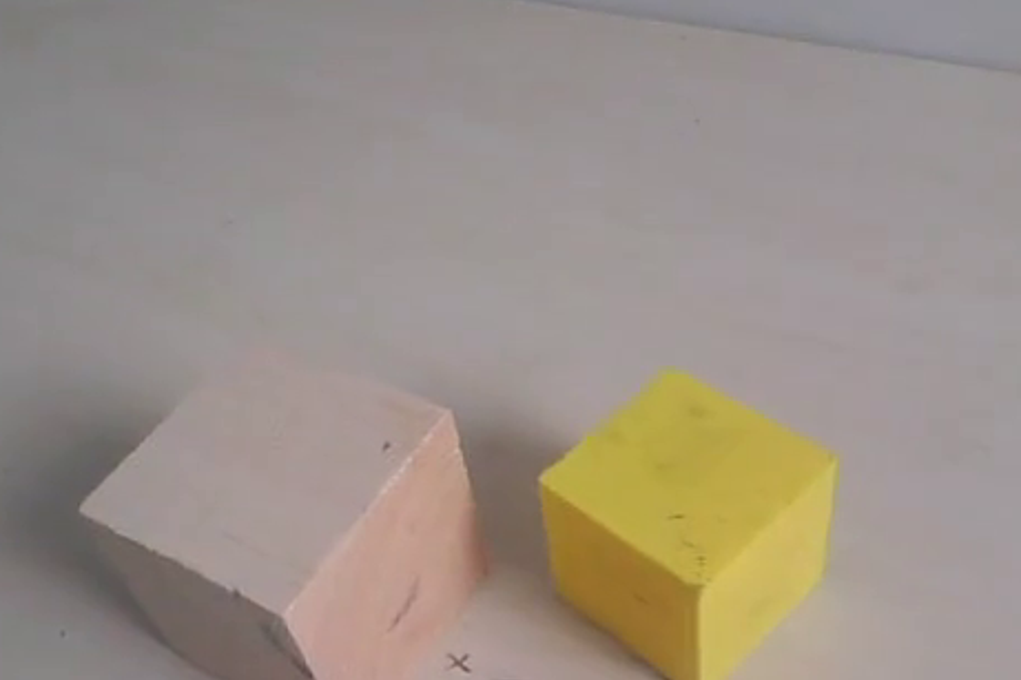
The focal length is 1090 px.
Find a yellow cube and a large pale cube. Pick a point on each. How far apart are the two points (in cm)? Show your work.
Yellow cube: pixel (689, 519), depth ≈ 30.1 cm
Large pale cube: pixel (289, 541), depth ≈ 29.3 cm
Difference in the image plane ≈ 10.9 cm
Depth difference = 30.1 - 29.3 = 0.8 cm
Straight-line distance = √(difference in the image plane² + depth difference²) = √(10.9² + 0.8²) = 10.9 cm
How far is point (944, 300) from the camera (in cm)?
43.2
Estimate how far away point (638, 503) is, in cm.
30.7
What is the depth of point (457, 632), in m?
0.359
